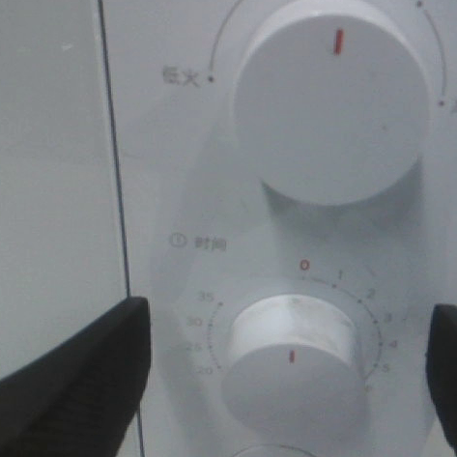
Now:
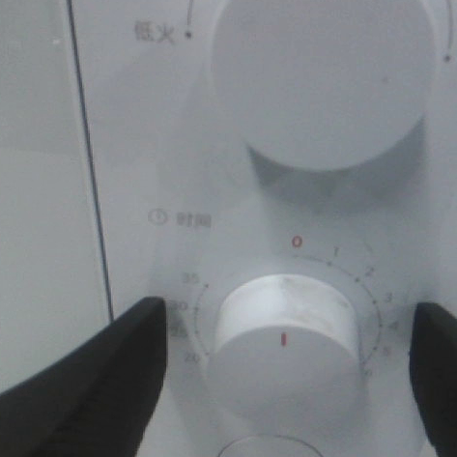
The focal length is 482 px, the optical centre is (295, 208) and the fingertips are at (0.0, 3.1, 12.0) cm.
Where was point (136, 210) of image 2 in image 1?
[159, 233]
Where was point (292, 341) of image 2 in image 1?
[299, 358]
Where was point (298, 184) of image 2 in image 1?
[306, 214]
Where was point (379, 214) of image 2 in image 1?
[380, 241]
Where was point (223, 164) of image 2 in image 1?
[239, 194]
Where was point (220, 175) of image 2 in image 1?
[236, 204]
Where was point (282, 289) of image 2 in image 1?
[290, 309]
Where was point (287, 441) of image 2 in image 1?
[292, 451]
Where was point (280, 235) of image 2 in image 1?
[289, 259]
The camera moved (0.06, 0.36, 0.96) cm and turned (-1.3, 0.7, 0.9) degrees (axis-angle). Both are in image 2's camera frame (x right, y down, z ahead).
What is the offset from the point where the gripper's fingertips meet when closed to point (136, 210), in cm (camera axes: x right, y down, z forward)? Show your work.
In image 1: (159, 233)
Lens distortion: small
With the camera's turn undone = (159, 233) rotated by (1.3, -0.7, -0.9) degrees = (153, 224)
Disparity in x = 153 − 136 = 17 px
Pixels from centre = 153 − 295 = -142 px
Depth = (focal length × move right − pixels from centre × move ahead) / disparity = (482 × 0.06 − (-142) × 0.96) / 17 = (28.92 − (-136.32)) / 17 = 165.24 / 17 = 9.7 cm
Right of the camera = (x − centre x) × depth / focal length = (136 − 295) × 9.7 / 482 = -3.2 cm
Down from the camera = (y − centre y) × depth / focal length = (210 − 208) × 9.7 / 482 = 0.0 cm
From the fingertips = (right, down, depth) − fingertips = (-3.2, 0.0, 9.7) − (0.0, 3.1, 12.0) = (-3.2, -3.1, -2.3) cm
Would the fingertips close on that exact spot? no
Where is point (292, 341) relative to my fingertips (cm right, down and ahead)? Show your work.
In image 1: (299, 358)
Lens distortion: small
With the camera's turn undone = (299, 358) rotated by (1.3, -0.7, -0.9) degrees = (295, 346)
Disparity in y = 346 − 341 = 5 px, too small to triangulate
Depth by eye ≈ 10.5 cm
Right of the camera = (x − centre x) × depth / focal length = (292 − 295) × 10.5 / 482 = -0.1 cm
Down from the camera = (y − centre y) × depth / focal length = (341 − 208) × 10.5 / 482 = 2.9 cm
From the fingertips = (right, down, depth) − fingertips = (-0.1, 2.9, 10.5) − (0.0, 3.1, 12.0) = (-0.1, -0.2, -1.5) cm
Would the fingertips close on that exact spot? yes
